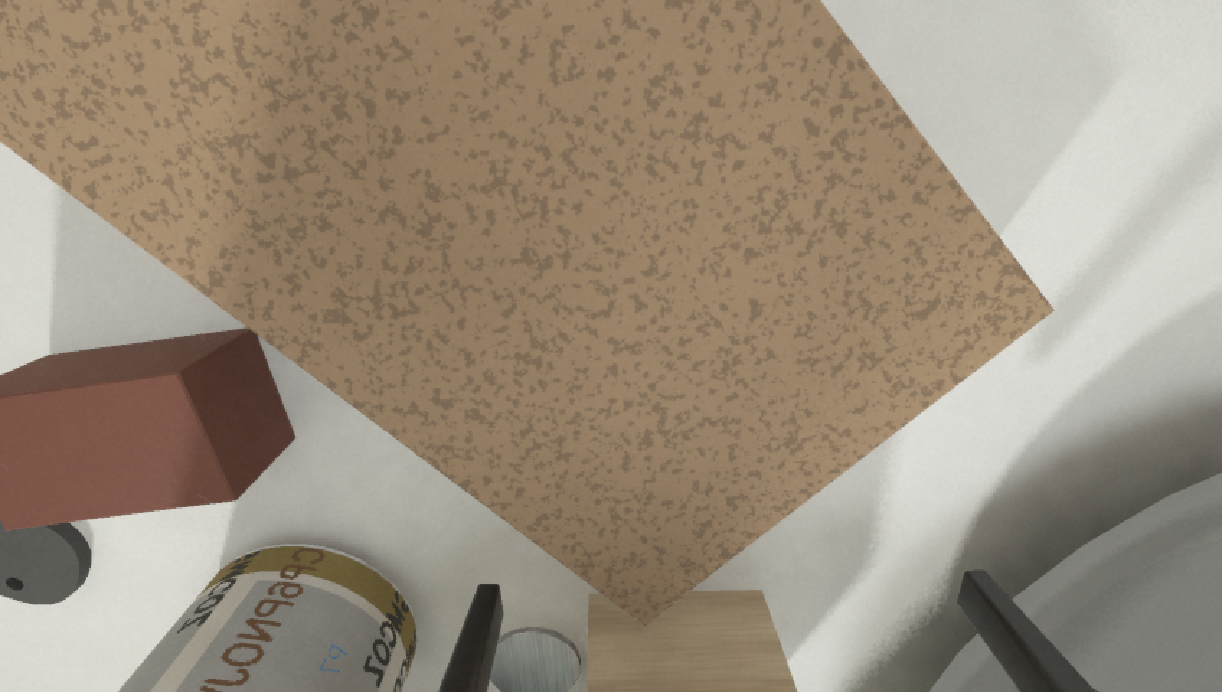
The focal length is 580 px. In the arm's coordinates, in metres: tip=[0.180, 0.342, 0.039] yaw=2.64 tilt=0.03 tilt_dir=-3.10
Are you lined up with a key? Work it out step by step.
Key: at (42, 562)
Where the gripper would land: (706, 511)
Gap right in the picture: about -0.159 m
Gap up in the picture: about -0.003 m
Picture right, in the arm's axes = (cos(yaw), sin(yaw)) = (cos(2.64), sin(2.64)) = (-0.877, 0.481)
Picture up, in the arm's axes = (-sin(yaw), cos(yaw)) = (-0.481, -0.877)
Move = gap right * picture right + gap up * picture up = -0.159 * (-0.877, 0.481) + (-0.003) * (-0.481, -0.877) = (0.141, -0.074) m
Target = tip + move = (0.180, 0.342) + (0.141, -0.074) = (0.321, 0.268) m
Length of the move = sqrt(0.141^2 + (-0.074)^2) = 0.159 m
Lined up (within 0.02 m)? 0.159 >= 0.02, so no
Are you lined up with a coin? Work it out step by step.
Coin: at (535, 662)
Where the gripper would land: (706, 511)
Gap right in the picture: about -0.045 m
Gap up in the picture: about -0.045 m
Picture right, in the arm's axes = (cos(yaw), sin(yaw)) = (cos(2.64), sin(2.64)) = (-0.877, 0.481)
Picture up, in the arm's axes = (-sin(yaw), cos(yaw)) = (-0.481, -0.877)
Move = gap right * picture right + gap up * picture up = -0.045 * (-0.877, 0.481) + (-0.045) * (-0.481, -0.877) = (0.061, 0.018) m
Target = tip + move = (0.180, 0.342) + (0.061, 0.018) = (0.241, 0.360) m
Length of the move = sqrt(0.061^2 + 0.018^2) = 0.064 m
Lined up (within 0.02 m)? 0.064 >= 0.02, so no
